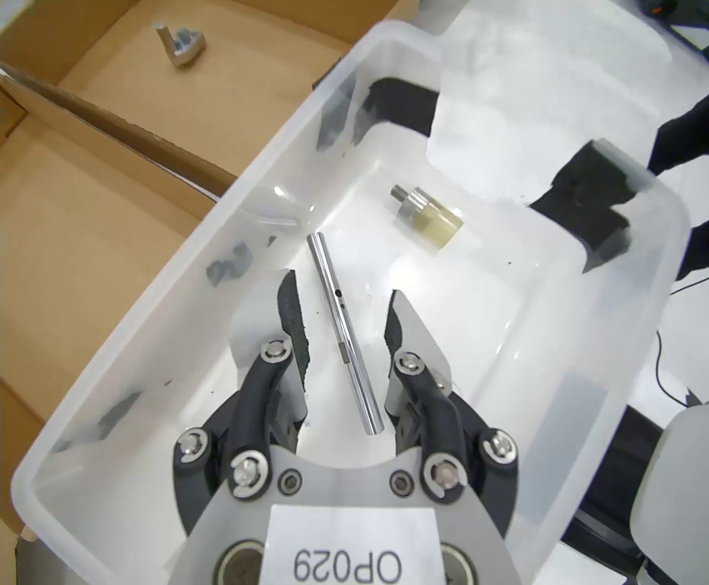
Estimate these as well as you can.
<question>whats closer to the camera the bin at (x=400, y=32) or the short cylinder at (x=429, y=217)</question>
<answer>The bin.</answer>
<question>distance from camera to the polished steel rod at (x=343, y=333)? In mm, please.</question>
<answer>197 mm.</answer>
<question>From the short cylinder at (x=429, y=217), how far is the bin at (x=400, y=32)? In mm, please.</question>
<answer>112 mm.</answer>
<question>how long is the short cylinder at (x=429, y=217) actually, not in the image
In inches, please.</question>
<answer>2.4 in.</answer>
